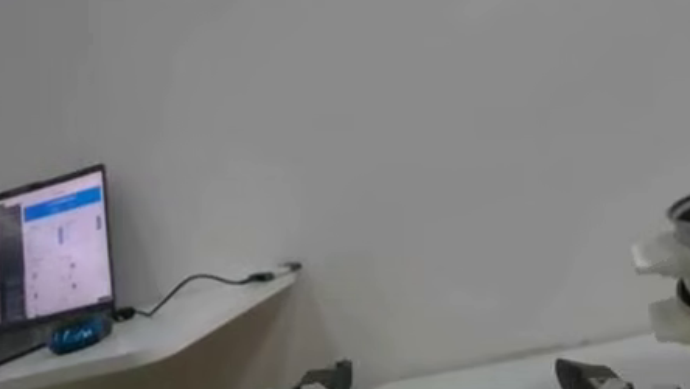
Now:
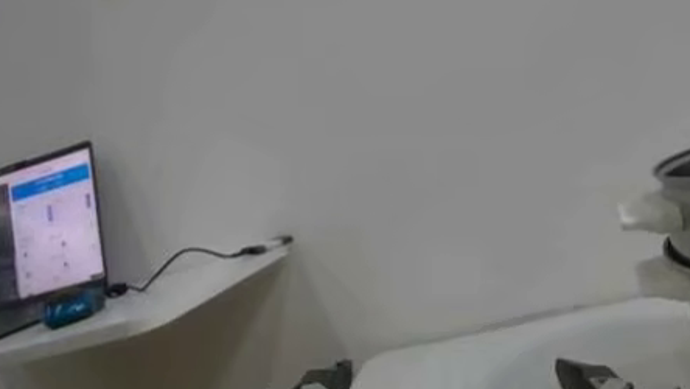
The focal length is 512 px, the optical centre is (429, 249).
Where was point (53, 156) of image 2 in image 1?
[66, 178]
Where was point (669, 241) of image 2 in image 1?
[682, 284]
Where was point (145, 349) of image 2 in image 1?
[149, 372]
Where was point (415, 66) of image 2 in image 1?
[427, 98]
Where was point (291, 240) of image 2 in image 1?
[299, 267]
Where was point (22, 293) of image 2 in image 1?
[29, 313]
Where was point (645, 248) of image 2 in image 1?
[658, 289]
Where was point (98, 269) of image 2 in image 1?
[106, 292]
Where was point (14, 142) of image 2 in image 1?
[29, 164]
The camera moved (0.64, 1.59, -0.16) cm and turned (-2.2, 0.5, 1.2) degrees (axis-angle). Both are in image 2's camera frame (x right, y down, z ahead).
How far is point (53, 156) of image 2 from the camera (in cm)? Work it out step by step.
In image 1: (66, 178)
Lens distortion: small
Corrected for the turn = (66, 178) rotated by (2.2, -0.5, -1.2) degrees = (55, 165)
Parallax in y = 165 - 156 = 9 px, too small to triangulate
Estimated depth: about 82.6 cm
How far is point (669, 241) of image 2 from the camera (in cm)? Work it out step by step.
In image 1: (682, 284)
Lens distortion: small
Corrected for the turn = (682, 284) rotated by (2.2, -0.5, -1.2) degrees = (677, 259)
Parallax in y = 259 - 241 = 18 px
Pixels from centre = 259 - 249 = 10 px
Depth = (focal length * move down - pixels from centre * move ahead) / parallax = (512 * 1.59 - 10 * (-0.16)) / 18 = (814.08 - (-1.6)) / 18 = 815.68 / 18 = 45.3 cm
